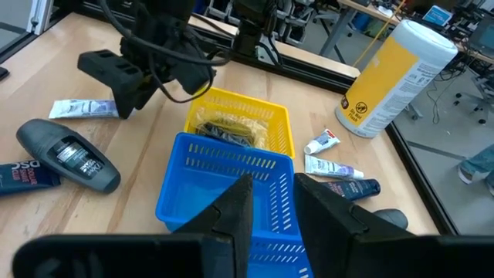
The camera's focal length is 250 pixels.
If the two vertical halves of the frame changed places, would the small white tube near <326, 140> be found to the left of the centre line?
Answer:
yes
Coming at the small white tube near <326, 140> from the side opposite the gripper: is that from the left or right in the image?
Answer:
right
